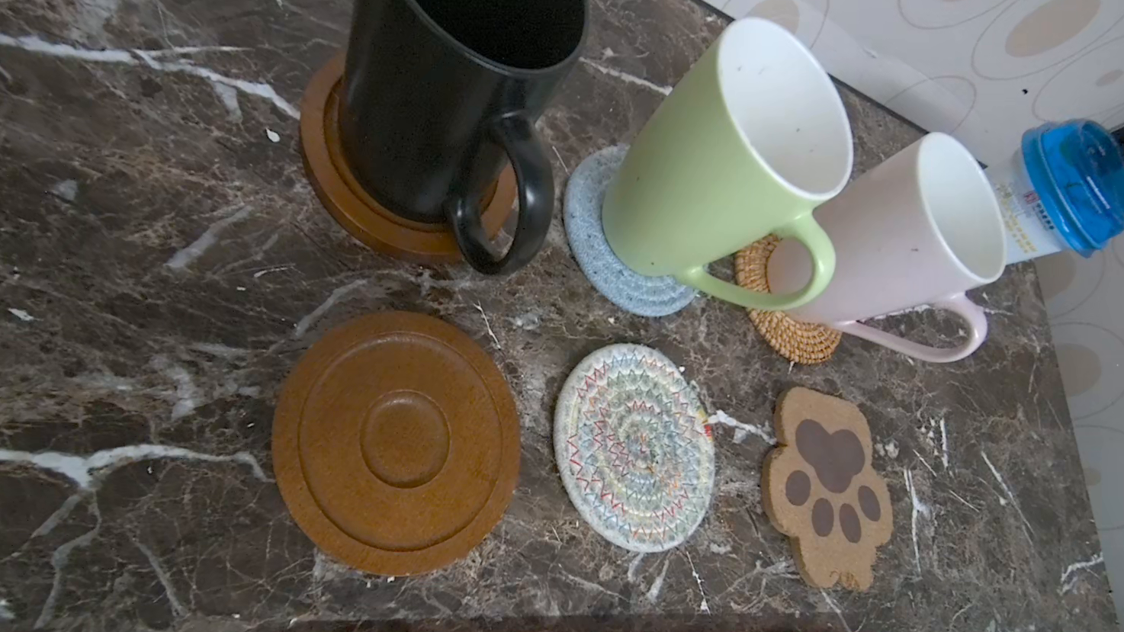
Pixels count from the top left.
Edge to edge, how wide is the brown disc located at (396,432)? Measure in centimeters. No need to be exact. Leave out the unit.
11
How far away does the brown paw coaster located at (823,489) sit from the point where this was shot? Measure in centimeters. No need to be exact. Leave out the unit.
33
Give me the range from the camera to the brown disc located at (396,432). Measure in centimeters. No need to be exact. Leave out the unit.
23
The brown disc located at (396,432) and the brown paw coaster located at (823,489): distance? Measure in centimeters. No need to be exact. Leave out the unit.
28
